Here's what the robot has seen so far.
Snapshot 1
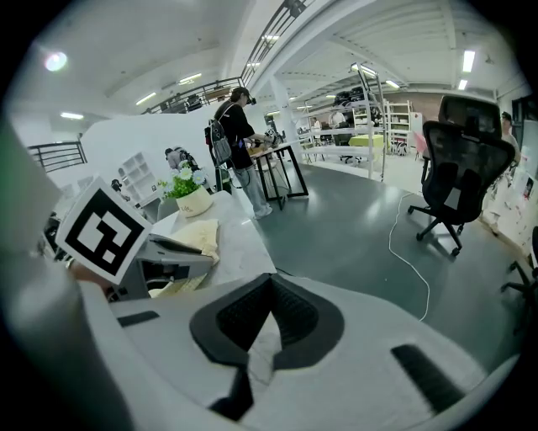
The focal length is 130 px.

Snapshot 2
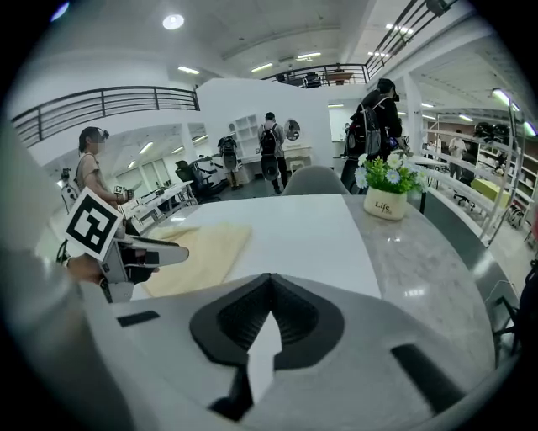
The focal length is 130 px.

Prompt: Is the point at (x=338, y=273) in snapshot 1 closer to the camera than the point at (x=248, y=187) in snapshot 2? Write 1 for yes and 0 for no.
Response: 1

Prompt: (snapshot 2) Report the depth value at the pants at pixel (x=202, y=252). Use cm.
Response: about 33.1 centimeters

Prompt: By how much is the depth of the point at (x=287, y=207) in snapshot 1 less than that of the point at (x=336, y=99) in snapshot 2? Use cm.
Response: 141.0 centimeters

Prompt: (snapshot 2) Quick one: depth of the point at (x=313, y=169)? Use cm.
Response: about 71.4 centimeters

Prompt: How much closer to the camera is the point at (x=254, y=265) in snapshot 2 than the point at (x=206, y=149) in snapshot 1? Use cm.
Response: 285.0 centimeters

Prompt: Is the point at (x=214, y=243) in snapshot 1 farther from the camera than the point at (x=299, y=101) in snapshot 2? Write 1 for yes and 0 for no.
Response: 0

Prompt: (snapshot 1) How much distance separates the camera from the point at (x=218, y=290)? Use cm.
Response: about 7.5 centimeters

